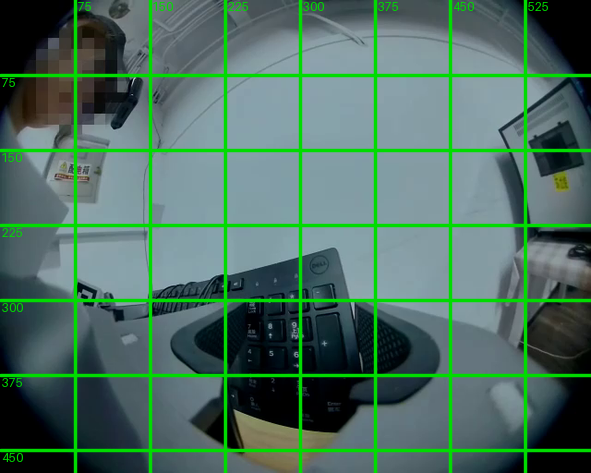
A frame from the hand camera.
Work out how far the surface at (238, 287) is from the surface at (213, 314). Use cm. 4.7 cm.
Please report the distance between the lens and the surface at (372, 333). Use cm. 6.5 cm.
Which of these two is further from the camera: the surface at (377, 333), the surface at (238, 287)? The surface at (238, 287).
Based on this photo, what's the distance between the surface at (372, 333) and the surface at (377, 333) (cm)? 0.5 cm.
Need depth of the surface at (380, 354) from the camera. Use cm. 5.3 cm.
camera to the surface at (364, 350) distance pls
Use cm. 7.0 cm.
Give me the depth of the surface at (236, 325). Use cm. 8.2 cm.
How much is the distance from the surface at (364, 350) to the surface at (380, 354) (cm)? 2.1 cm.
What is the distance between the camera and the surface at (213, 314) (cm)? 6.4 cm.
